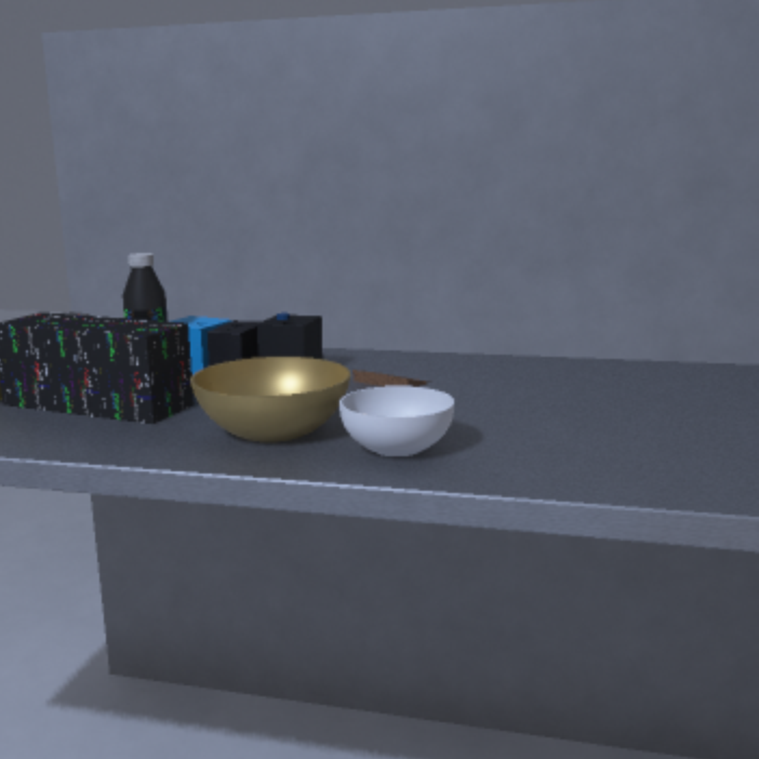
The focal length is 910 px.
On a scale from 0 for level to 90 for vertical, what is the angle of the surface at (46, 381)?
90°.
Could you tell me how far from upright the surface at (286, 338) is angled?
0°.
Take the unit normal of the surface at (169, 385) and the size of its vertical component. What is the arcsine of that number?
0°.
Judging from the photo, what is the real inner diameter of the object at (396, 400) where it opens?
10.6 centimetres.
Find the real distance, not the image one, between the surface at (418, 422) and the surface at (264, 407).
14.8 centimetres.
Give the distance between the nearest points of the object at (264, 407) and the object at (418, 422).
0.7 centimetres.
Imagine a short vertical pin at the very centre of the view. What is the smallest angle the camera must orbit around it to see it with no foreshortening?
15°.
